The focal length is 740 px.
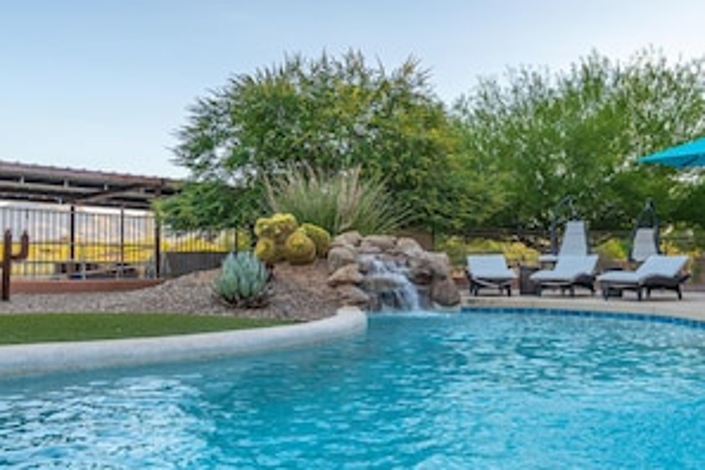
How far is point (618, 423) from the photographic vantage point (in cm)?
429

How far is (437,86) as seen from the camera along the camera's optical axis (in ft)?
59.9

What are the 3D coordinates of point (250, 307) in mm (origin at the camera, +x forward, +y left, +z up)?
(10400, 1347, -1004)

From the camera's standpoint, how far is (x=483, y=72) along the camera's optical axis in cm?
2293

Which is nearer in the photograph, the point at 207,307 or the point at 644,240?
the point at 207,307

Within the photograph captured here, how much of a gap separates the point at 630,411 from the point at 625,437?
25.8 inches

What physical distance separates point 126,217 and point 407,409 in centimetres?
1065

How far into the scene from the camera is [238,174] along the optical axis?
16766mm

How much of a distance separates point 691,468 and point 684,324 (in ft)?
21.6

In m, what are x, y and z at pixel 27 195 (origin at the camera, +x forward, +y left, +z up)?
(20.93, 8.42, 0.99)

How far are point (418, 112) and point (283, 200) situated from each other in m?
5.65

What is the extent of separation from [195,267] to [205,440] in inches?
391

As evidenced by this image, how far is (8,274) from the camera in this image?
11.0m

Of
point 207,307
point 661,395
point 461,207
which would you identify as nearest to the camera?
point 661,395

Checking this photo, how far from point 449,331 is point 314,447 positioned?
5.57 m

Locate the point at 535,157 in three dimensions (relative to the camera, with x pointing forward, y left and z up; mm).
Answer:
(20498, -5181, 2157)

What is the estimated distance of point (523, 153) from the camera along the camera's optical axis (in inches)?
811

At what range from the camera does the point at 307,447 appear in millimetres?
3980

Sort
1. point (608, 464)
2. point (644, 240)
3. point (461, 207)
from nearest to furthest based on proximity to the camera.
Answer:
point (608, 464) < point (644, 240) < point (461, 207)

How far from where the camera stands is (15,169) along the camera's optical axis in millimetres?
17165

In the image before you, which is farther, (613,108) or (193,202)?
(613,108)

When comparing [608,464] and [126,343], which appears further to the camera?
[126,343]

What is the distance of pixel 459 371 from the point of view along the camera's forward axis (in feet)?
20.5
